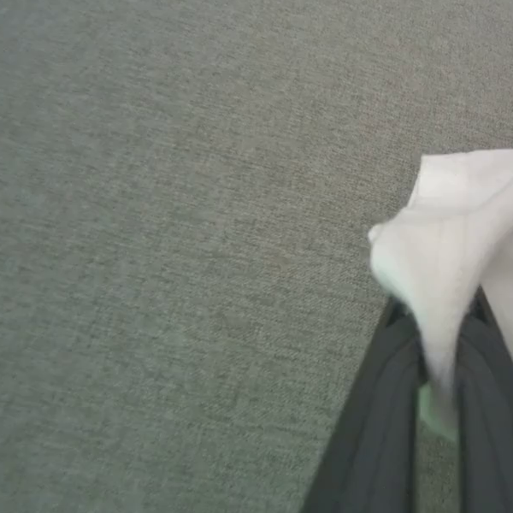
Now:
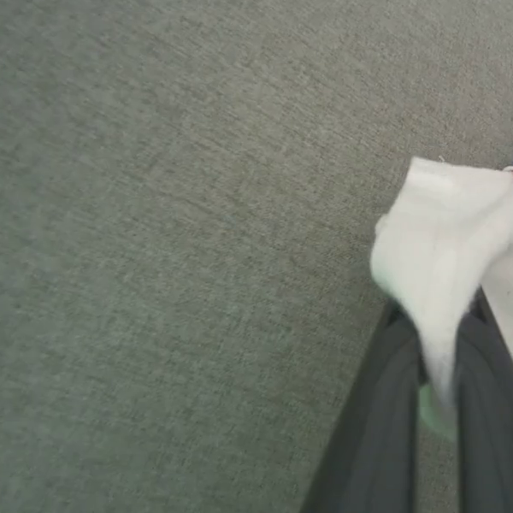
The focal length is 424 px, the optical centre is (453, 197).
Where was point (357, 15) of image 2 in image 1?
[407, 142]
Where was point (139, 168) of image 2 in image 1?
[225, 405]
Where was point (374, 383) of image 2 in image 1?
on the gripper
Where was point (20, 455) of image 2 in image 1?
out of view
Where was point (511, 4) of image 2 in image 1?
out of view
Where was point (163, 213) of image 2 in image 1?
[258, 449]
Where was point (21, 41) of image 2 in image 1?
[91, 305]
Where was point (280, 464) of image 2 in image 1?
out of view
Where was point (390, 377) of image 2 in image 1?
on the gripper
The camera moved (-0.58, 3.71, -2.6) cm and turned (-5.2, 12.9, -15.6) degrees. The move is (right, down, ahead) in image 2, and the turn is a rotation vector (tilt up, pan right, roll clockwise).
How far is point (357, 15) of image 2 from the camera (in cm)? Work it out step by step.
In image 1: (407, 142)
Lens distortion: small
Without the rotation = (407, 142) rotated by (5.2, -12.9, 15.6) degrees = (329, 74)
Parallax in y = 74 - 15 = 59 px
Pixels from centre = 74 - 197 = -123 px
Depth = (focal length * move down - pixels from centre * move ahead) / parallax = (424 * 3.71 - (-123) * (-2.6)) / 59 = (1573.04 - 319.8) / 59 = 1253.24 / 59 = 21.2 cm
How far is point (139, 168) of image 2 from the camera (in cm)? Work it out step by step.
In image 1: (225, 405)
Lens distortion: too large to triangulate
Depth: about 13.6 cm
